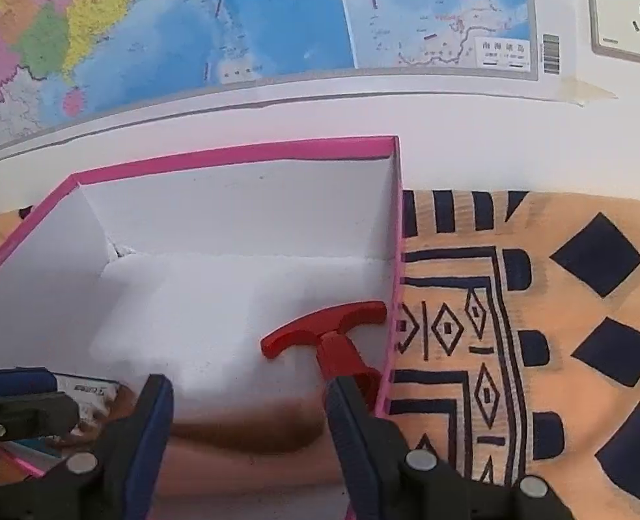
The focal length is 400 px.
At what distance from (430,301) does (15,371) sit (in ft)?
0.873

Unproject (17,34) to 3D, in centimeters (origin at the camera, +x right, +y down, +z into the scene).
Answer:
(-29.4, -24.4, 27.6)

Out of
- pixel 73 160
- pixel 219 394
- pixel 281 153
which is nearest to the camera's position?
pixel 219 394

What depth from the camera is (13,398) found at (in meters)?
0.118

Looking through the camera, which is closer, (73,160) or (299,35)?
(299,35)

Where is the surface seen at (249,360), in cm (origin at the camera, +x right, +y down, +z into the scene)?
(-4.7, 6.8, 26.0)

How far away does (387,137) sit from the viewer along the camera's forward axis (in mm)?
244

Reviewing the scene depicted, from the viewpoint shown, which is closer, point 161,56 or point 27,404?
point 27,404

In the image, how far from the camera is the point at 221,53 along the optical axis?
27.2 centimetres

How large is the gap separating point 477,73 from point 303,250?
0.635 ft

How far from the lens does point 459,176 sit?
0.292 m

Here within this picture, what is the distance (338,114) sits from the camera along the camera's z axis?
0.943 feet

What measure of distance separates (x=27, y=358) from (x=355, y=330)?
0.884ft

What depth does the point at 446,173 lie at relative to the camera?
29.4 cm

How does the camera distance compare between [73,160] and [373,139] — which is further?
[73,160]

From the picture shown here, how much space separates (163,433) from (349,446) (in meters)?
0.047

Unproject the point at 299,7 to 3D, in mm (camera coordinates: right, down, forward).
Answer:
(-6, -176, 240)

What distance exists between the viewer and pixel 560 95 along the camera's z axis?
0.754 ft

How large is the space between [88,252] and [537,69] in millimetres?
413

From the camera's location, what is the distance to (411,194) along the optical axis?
0.295 metres

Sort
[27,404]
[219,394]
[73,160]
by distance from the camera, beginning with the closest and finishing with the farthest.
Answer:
[27,404] < [219,394] < [73,160]

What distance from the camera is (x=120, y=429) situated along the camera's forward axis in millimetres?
79

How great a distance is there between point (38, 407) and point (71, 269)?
0.235 m
